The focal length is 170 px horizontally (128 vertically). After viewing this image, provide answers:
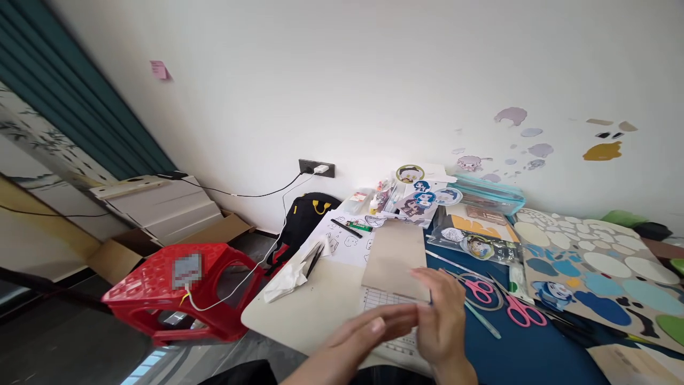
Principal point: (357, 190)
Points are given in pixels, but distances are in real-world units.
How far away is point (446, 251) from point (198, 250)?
1029mm

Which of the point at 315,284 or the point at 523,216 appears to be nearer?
the point at 315,284

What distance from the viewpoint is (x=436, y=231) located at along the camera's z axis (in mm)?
467

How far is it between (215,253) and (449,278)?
0.964 m

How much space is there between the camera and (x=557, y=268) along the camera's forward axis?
1.284 feet

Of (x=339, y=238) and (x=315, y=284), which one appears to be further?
(x=339, y=238)

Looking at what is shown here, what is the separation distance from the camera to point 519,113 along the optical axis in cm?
44.3

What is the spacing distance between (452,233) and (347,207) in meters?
0.333

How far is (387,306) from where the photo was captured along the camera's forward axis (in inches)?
7.65

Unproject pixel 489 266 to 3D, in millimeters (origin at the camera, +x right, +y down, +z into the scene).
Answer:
(322, 247, 412)

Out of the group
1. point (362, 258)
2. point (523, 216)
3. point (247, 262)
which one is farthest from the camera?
point (247, 262)

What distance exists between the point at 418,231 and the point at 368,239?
15.3cm

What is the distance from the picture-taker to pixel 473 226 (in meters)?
0.458

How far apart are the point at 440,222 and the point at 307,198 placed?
0.576 meters

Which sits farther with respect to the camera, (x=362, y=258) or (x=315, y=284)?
(x=362, y=258)

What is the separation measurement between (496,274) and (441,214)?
0.218 m

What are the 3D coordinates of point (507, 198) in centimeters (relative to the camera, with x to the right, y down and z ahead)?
(44.5, 3.2, 49.9)

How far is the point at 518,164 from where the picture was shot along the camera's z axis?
0.526 meters

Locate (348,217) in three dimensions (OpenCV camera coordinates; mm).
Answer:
(-27, 121, 571)

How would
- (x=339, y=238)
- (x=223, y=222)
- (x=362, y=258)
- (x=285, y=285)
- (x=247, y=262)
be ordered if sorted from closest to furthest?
(x=285, y=285), (x=362, y=258), (x=339, y=238), (x=247, y=262), (x=223, y=222)

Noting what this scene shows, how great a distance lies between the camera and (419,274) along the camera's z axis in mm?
236

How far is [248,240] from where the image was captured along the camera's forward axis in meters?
1.541

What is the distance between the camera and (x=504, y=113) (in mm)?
452
